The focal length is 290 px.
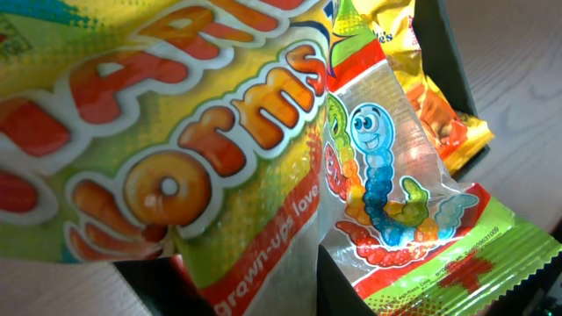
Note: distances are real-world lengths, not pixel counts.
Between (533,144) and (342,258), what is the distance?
391 mm

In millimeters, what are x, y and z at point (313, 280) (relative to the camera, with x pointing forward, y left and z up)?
(66, -7, -28)

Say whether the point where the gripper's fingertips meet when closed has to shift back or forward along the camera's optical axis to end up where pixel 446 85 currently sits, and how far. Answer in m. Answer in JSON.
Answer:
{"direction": "forward", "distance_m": 0.073}

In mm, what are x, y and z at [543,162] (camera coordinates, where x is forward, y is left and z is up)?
(370, -341, -5)

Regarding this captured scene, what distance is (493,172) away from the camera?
1.053 ft

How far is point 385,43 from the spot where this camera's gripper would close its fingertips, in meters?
0.137

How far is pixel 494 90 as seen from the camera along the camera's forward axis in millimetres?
316

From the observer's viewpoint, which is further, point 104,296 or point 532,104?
point 532,104

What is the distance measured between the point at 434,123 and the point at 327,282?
0.133 meters

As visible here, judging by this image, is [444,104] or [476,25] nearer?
[444,104]

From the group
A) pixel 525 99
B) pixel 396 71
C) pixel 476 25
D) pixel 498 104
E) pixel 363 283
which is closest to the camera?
pixel 363 283

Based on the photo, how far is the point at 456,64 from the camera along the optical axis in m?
0.160

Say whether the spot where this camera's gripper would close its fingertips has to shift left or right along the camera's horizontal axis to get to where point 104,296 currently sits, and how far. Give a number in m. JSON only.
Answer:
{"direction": "left", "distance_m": 0.100}

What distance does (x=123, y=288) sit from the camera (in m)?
0.163

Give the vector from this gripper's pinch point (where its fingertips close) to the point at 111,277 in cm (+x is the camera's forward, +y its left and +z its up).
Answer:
(6.5, 9.6, -3.4)

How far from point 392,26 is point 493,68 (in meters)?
0.227

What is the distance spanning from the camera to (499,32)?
12.38 inches

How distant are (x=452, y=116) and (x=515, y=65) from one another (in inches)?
10.16

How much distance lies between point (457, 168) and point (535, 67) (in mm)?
298

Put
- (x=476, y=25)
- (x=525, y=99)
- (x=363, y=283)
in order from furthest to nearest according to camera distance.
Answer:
(x=525, y=99)
(x=476, y=25)
(x=363, y=283)

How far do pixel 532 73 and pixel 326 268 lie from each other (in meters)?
0.427

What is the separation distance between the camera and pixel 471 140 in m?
0.169

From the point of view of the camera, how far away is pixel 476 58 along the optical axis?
0.298 metres

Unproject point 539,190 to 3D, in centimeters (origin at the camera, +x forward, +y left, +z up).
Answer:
(36.9, -33.5, -4.2)

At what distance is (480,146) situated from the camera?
17.3 cm

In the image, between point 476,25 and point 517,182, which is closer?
point 476,25

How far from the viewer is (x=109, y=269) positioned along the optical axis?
160 millimetres
